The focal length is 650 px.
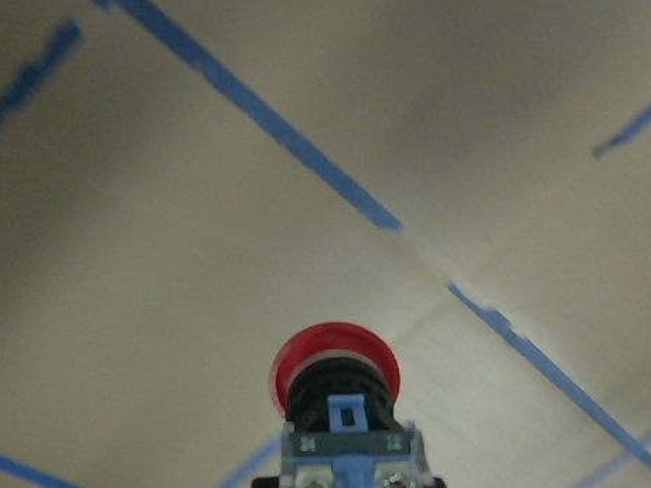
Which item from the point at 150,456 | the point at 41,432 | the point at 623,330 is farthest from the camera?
the point at 623,330

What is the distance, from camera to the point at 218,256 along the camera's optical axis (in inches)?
13.38

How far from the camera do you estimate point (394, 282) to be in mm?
382

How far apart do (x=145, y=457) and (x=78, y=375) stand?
0.256 ft

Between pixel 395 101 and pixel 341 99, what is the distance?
0.028 meters

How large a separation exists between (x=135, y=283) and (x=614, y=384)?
0.361 metres

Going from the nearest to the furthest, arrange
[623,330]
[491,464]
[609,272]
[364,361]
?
[364,361] → [609,272] → [623,330] → [491,464]

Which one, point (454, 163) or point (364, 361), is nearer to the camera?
point (364, 361)

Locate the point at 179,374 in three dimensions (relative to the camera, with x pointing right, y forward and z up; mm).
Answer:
(-84, 370, -75)

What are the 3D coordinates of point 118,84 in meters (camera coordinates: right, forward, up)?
(-0.090, 0.283, 0.069)

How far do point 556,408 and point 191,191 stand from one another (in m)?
0.325

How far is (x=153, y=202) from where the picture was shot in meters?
0.315

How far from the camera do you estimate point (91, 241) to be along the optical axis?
31.5cm

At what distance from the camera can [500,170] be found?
365 millimetres

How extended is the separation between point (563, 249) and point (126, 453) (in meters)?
0.295

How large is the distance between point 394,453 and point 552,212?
29.0 cm

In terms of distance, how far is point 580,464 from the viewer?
1.749 feet

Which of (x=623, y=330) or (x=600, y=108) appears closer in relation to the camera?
(x=600, y=108)

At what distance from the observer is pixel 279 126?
315 millimetres

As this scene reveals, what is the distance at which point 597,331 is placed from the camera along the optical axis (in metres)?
0.456

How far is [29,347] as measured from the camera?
33.3cm

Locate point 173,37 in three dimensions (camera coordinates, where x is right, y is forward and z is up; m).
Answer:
(-0.065, 0.281, 0.088)

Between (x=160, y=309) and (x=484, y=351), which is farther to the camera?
(x=484, y=351)
